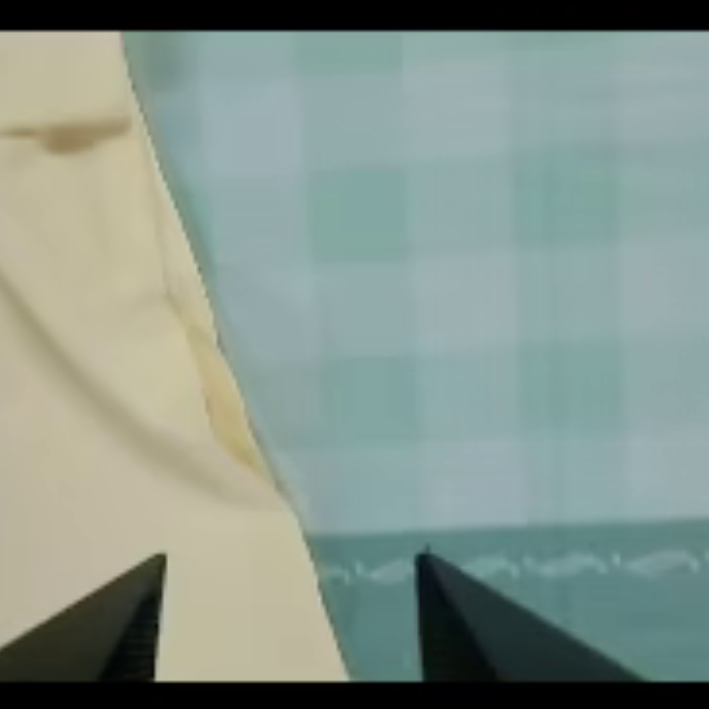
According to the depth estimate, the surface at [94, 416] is 39.1 cm from the camera.
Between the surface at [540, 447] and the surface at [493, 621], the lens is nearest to the surface at [493, 621].
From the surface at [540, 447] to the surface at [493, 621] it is 23.3 cm.
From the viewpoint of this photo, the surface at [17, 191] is 37.9 cm away.
